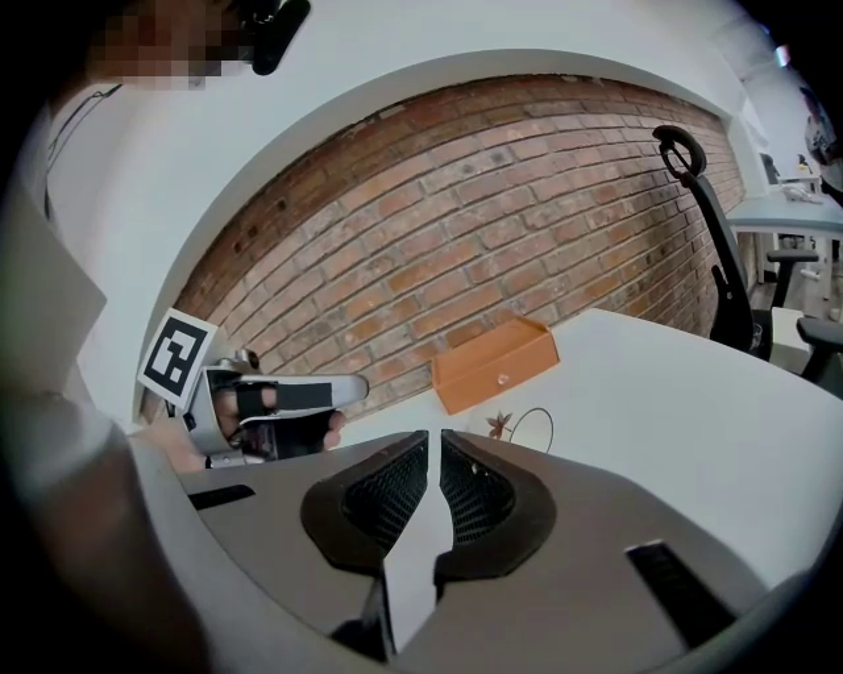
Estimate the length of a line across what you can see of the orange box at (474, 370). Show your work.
Physical size ≈ 24.0 cm
Edges: (434, 390), (551, 334)
Size in the image = √((551 - 434)² + (390 - 334)²) = 130 px
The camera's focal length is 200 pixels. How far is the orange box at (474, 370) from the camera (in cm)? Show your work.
Depth = focal length · physical size / size in the image = 200 · 24.0 / 130 = 36.9 cm
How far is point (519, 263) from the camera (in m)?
0.439
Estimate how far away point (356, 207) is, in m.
0.408
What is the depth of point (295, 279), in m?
0.451
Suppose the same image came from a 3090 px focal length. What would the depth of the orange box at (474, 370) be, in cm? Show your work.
Depth = focal length · physical size / size in the image = 3090 · 24.0 / 130 = 570.5 cm
